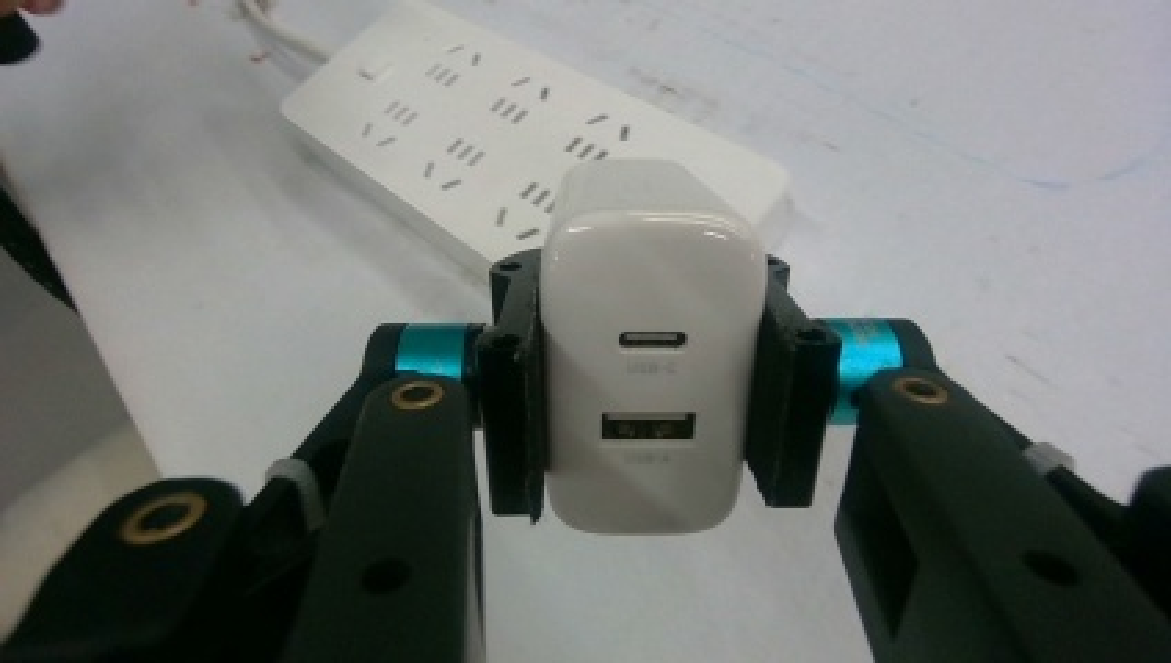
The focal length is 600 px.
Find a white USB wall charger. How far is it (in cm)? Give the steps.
Pixel: (653, 255)
Edge pixels: (545, 346), (755, 346)
Size in pixels = 755 - 545 = 210 px
Physical size ≈ 3.2 cm
Distance = focal length × physical size / size in pixels = 600 × 3.2 / 210 = 9.1 cm
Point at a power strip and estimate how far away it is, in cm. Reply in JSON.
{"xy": [457, 122], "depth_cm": 24.4}
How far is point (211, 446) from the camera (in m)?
0.233
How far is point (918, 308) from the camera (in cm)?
20.1
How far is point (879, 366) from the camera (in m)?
0.085
